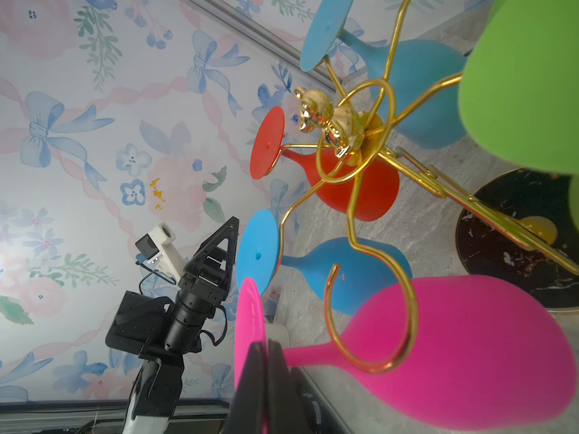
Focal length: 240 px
At what distance from the camera does the spot at pixel [4, 323] appear, in metres? 0.465
Could you tell me how far apart the spot at pixel [188, 297] and the spot at pixel [274, 38] really are, in metres? 0.661
Give the depth of the spot at pixel [164, 39] relative to the camera. Use metres. 0.560
Quick one: the spot at pixel [188, 297] or the spot at pixel [89, 249], which is farther out from the camera? spot at pixel [89, 249]
What's the distance to the spot at pixel [182, 317] from the camera position, in metres? 0.346
the depth at the spot at pixel [274, 38], in metres? 0.664
Please tell me the depth of the spot at pixel [30, 327] as seen from the camera. Use metres. 0.488
